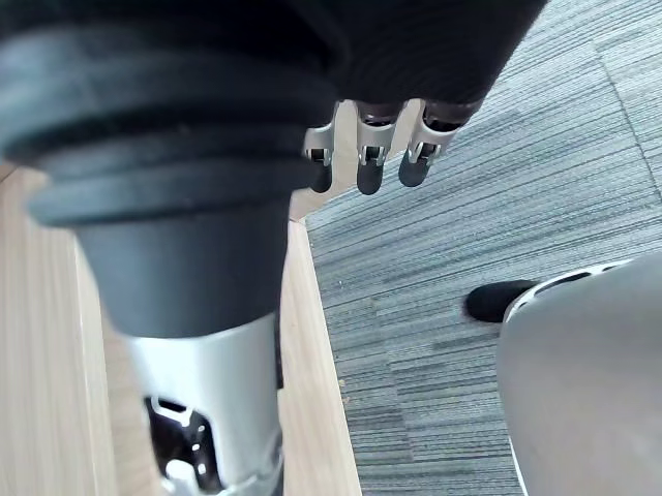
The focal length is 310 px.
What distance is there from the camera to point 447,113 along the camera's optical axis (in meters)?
0.111

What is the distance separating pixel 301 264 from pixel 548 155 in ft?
1.636

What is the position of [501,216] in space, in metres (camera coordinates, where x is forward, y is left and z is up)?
(0.555, -0.319, 0.078)

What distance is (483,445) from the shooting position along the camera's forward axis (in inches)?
20.81

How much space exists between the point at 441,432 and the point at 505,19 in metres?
0.640

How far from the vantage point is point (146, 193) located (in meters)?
0.048

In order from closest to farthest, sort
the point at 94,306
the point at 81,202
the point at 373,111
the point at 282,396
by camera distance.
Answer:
the point at 81,202
the point at 373,111
the point at 94,306
the point at 282,396

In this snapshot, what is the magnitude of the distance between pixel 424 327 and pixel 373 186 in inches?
18.32

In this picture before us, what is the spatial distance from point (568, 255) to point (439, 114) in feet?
1.747

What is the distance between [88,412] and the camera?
9.18 inches

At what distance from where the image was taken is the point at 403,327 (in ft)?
2.000

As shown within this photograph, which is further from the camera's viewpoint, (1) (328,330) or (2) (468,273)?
(1) (328,330)

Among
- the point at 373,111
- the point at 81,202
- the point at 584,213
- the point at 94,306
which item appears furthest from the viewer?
the point at 584,213

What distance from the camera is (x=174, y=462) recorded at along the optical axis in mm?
66

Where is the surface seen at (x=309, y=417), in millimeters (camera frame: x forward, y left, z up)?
(613, 25, -311)

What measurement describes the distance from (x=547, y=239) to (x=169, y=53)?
62.2 cm

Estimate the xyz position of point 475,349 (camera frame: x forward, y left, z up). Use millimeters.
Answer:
(551, -271, -159)

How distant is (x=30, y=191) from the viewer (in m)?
0.318

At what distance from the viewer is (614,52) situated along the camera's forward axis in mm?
502

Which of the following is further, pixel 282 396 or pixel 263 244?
pixel 282 396

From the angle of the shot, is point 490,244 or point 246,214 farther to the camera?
point 490,244

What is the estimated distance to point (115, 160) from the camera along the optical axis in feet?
0.152

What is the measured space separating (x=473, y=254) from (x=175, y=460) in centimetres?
59.2
